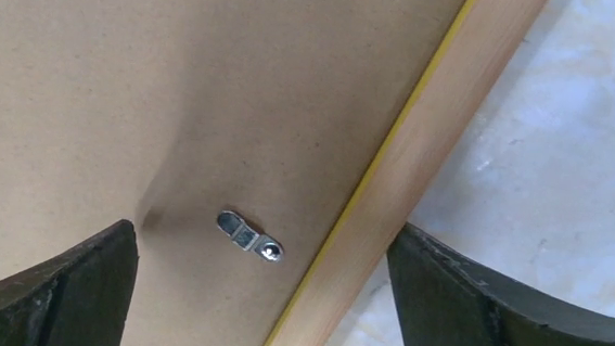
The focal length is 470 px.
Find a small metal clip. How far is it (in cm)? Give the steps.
Location: (252, 240)
Opposite edges: (218, 216), (280, 259)
Size in pixels = sqrt((280 - 218)^2 + (259 - 216)^2) = 75 px
Actual size ≈ 2.5 cm
Distance from the camera = focal length * actual size / size in pixels = 470 * 2.5 / 75 = 15.7 cm
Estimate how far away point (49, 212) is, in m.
0.17
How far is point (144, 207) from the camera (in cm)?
15.9
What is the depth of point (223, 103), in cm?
14.2
